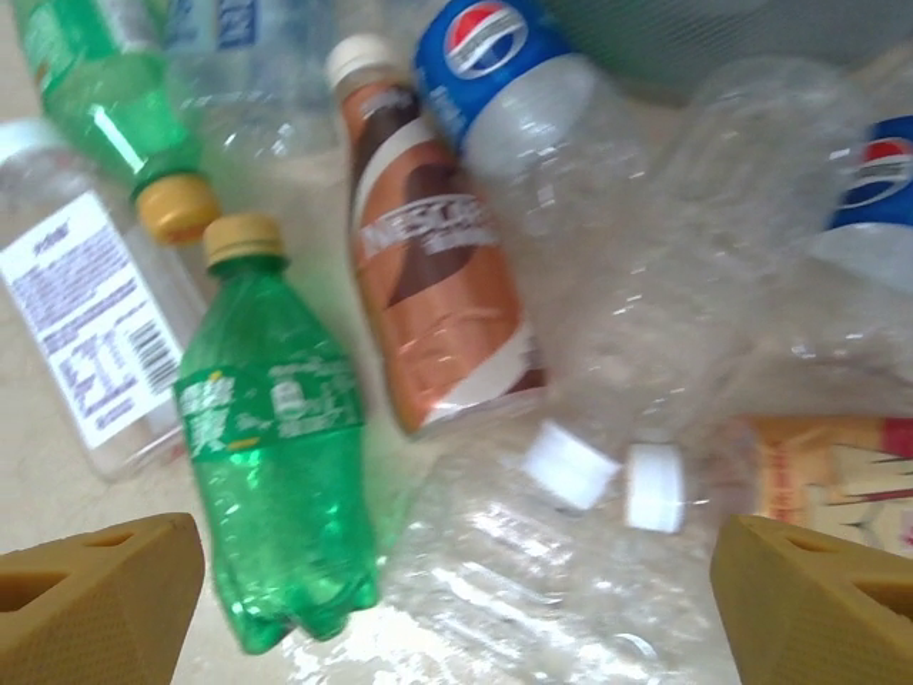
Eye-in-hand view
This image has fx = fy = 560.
[request] If the brown-label bottle at x=444, y=300 is towed to the left on screen, is it being pulled toward the green bottle at x=277, y=470?
[reply] yes
[request] Say someone nudges the white-label bottle at x=87, y=321 straight toward the middle of the picture. Would it slide left or right?
[reply] right
[request] If a strip of tape covers one side edge of the picture far enough to hide the brown-label bottle at x=444, y=300 but not the green bottle at x=277, y=470, which edge is it on: left or right?
[reply] right
[request] Suppose the white-label bottle at x=87, y=321 and a cup placed at the exact middle of the image trade positions. Which way does the white-label bottle at x=87, y=321 travel, left or right?
[reply] right
